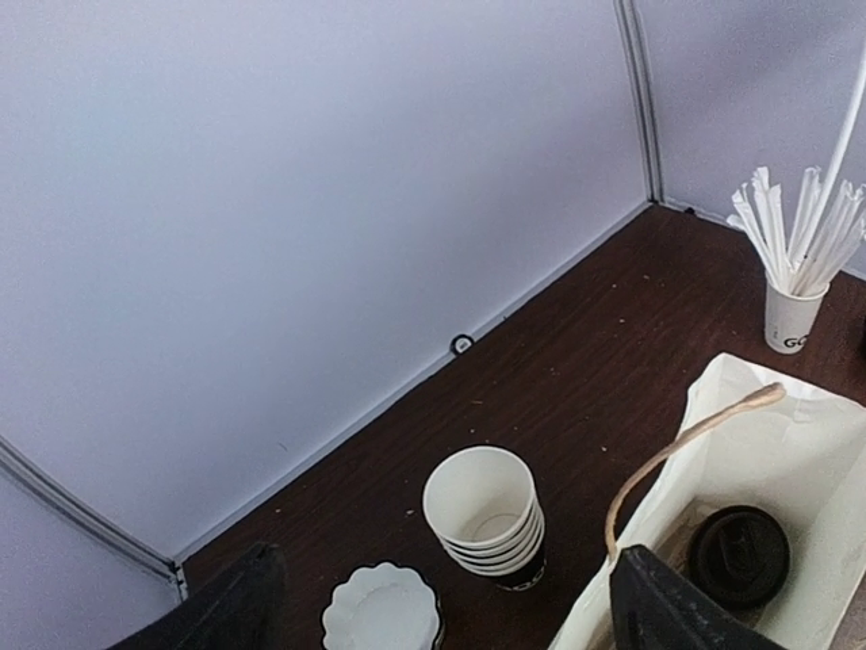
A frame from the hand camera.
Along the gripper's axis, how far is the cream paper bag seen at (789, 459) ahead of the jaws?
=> 12.7 cm
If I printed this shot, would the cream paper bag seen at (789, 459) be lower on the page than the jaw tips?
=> no
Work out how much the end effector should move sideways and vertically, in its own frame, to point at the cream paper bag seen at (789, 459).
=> 23.4 cm to the right, then 8.9 cm down
